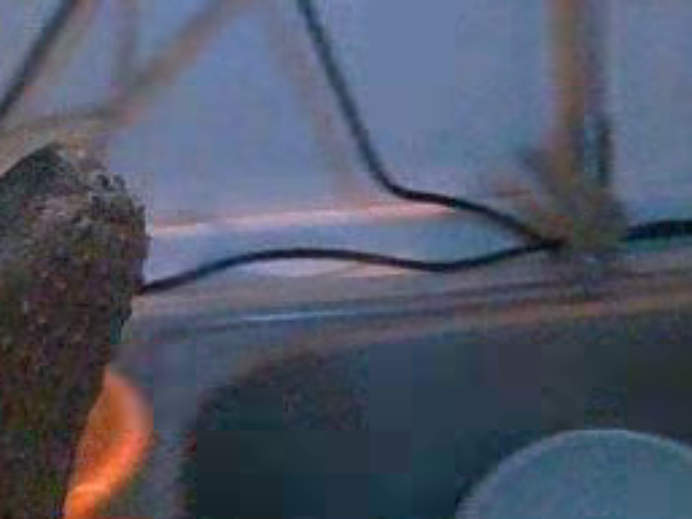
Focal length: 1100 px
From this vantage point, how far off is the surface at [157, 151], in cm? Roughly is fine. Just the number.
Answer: 62
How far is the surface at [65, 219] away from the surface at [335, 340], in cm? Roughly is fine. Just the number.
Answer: 47
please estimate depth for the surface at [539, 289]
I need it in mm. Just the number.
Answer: 589
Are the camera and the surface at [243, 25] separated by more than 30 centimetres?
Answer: Yep.
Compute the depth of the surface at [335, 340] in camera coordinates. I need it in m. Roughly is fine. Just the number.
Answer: 0.56
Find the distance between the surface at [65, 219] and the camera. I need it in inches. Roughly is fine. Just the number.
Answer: 3
